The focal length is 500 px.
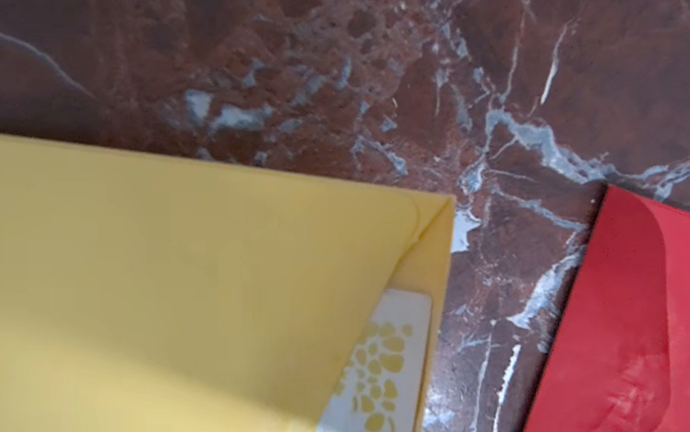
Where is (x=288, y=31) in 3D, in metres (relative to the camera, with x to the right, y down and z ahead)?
(-0.012, -0.041, 0.123)

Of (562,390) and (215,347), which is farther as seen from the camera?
(562,390)

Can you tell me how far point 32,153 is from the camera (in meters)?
0.111

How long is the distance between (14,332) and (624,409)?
16.4cm

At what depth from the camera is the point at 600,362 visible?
0.147 m

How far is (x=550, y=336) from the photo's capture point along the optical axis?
6.17 inches

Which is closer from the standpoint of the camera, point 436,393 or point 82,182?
point 82,182

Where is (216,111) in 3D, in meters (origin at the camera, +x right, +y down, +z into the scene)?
(-0.029, -0.023, 0.124)

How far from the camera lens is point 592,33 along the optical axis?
0.136 metres

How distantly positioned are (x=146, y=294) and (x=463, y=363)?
0.304 ft

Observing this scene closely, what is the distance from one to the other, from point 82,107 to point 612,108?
0.140 m

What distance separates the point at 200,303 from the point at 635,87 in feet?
0.438

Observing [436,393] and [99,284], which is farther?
[436,393]

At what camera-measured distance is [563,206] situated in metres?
0.147

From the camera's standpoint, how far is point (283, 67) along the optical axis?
0.124m

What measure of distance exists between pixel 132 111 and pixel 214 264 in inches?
1.52

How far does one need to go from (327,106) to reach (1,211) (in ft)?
0.239

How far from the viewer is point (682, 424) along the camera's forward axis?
17.3cm

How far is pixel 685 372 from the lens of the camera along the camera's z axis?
167mm

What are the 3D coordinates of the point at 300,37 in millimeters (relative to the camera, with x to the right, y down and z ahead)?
(-10, -40, 124)

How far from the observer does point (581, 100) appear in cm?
14.0
